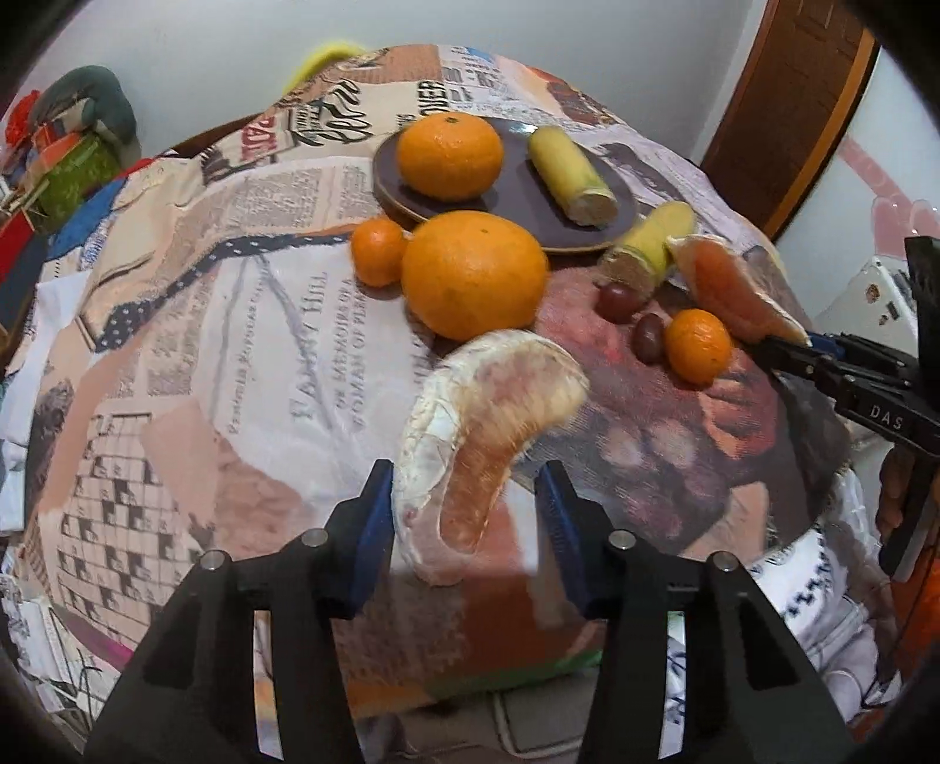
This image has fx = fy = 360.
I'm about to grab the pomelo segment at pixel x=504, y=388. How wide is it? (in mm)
about 37 millimeters

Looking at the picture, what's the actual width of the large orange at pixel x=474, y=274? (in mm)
about 57 millimeters

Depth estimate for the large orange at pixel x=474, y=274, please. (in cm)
about 12.7 centimeters

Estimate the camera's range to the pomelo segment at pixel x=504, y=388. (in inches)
about 4.6 inches

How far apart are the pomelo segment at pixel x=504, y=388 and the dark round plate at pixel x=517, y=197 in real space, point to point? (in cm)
about 16.9 centimeters

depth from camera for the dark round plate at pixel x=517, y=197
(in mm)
about 226 millimeters

